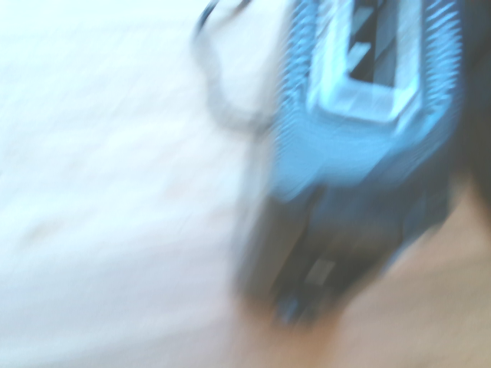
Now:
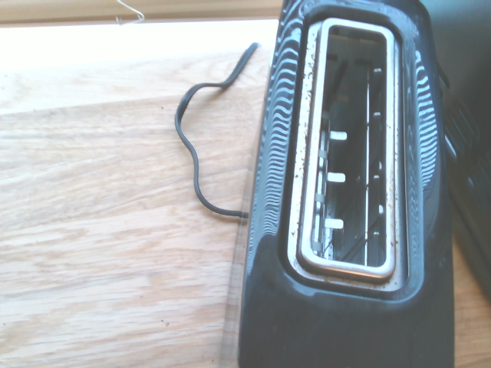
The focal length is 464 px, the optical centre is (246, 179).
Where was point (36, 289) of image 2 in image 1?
[60, 196]
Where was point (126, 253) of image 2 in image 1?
[142, 166]
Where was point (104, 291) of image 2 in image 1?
[123, 198]
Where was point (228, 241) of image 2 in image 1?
[235, 158]
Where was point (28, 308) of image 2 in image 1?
[54, 212]
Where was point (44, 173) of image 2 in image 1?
[62, 96]
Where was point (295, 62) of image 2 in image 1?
out of view
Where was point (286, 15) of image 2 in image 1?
out of view
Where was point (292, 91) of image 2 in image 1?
out of view
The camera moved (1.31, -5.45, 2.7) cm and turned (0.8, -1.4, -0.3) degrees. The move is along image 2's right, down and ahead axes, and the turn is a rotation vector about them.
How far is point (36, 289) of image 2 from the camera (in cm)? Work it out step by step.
Same point in image 1: (60, 196)
Lens distortion: small
With the camera's turn undone = (60, 196) rotated by (-0.8, 1.4, 0.3) degrees = (73, 201)
Shift in y = 201 - 289 = -88 px
Pixels from centre = 201 - 179 = 22 px
Depth = (focal length * move down - pixels from centre * move ahead) / shift = (464 * (-5.45) - 22 * 2.7) / (-88) = (-2528.8 - 59.4) / (-88) = -2588.2 / (-88) = 29.4 cm
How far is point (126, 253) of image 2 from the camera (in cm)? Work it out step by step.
Same point in image 1: (142, 166)
Lens distortion: small
With the camera's turn undone = (142, 166) rotated by (-0.8, 1.4, 0.3) degrees = (154, 172)
Shift in y = 172 - 253 = -81 px
Pixels from centre = 172 - 179 = -7 px
Depth = (focal length * move down - pixels from centre * move ahead) / shift = (464 * (-5.45) - (-7) * 2.7) / (-81) = (-2528.8 - (-18.9)) / (-81) = -2509.9 / (-81) = 31.0 cm
